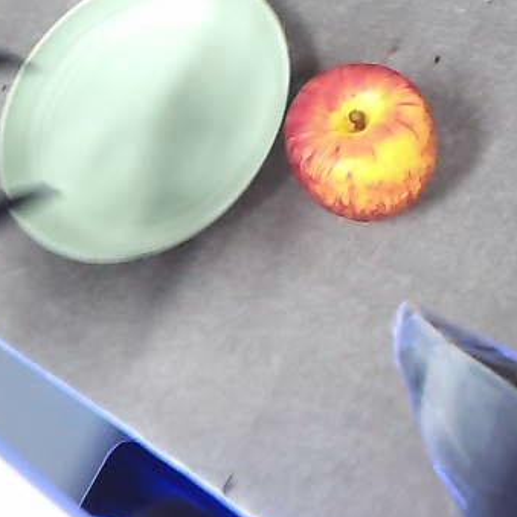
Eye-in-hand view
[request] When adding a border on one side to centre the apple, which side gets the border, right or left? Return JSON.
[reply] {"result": "right"}
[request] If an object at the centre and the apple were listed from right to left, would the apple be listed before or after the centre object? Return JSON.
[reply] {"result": "before"}
